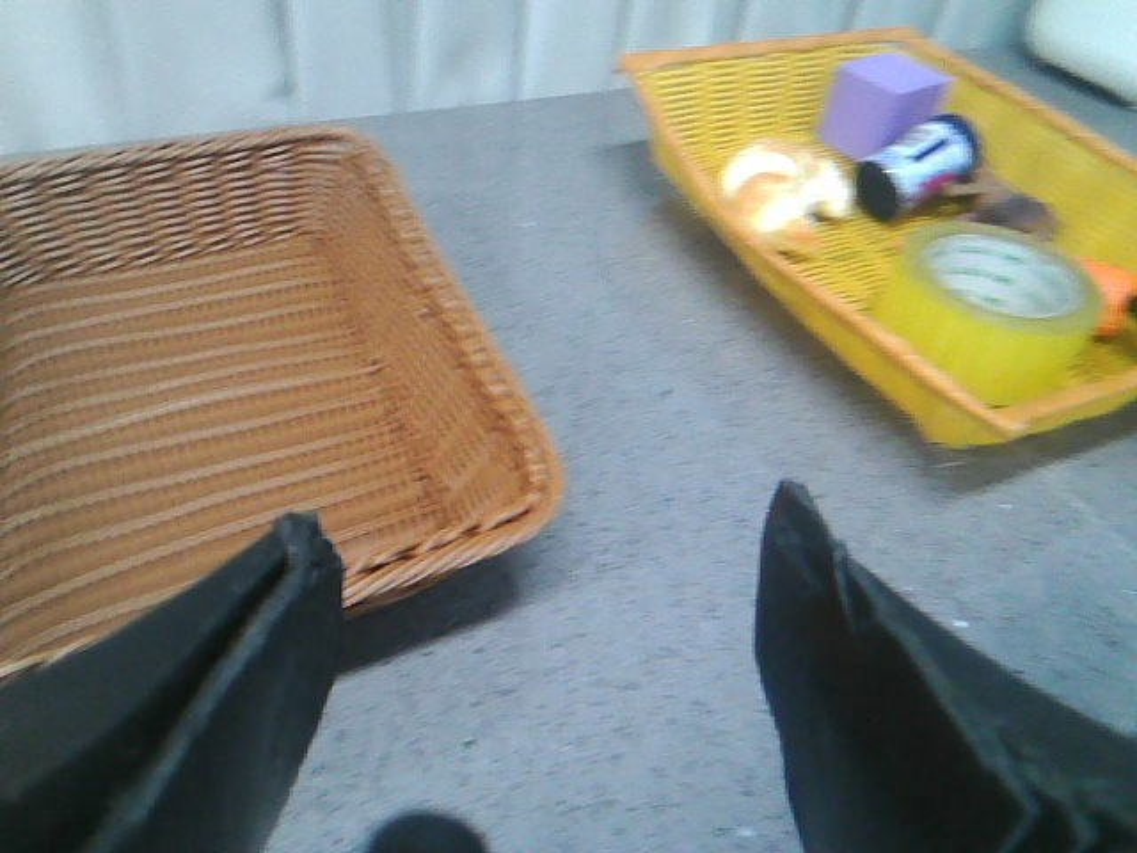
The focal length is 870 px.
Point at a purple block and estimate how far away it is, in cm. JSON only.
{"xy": [885, 93], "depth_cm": 62.3}
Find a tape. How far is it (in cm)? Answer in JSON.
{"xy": [1017, 285], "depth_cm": 50.5}
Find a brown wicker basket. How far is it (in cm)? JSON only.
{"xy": [242, 342], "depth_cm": 46.3}
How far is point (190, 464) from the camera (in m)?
0.39
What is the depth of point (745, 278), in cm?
56.7
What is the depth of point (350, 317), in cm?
48.3
